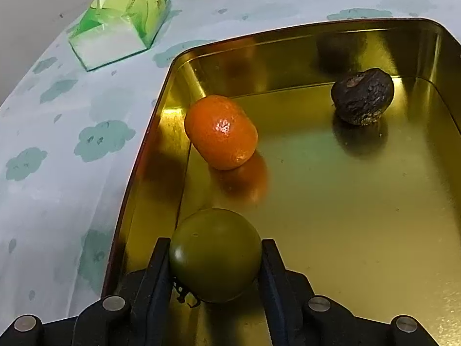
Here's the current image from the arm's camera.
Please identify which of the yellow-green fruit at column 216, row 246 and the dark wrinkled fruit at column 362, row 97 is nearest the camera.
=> The yellow-green fruit
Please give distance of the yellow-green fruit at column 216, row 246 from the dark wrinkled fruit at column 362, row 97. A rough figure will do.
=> 4 inches
